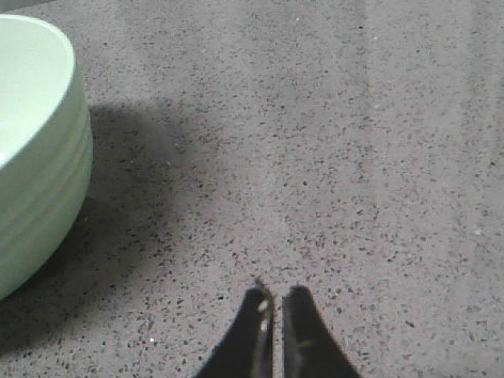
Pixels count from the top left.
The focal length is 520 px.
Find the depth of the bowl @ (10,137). 33.5 centimetres
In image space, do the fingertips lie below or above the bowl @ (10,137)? below
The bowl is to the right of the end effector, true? no
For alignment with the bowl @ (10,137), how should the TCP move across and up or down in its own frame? 16.5 centimetres to the left, 2.0 centimetres down
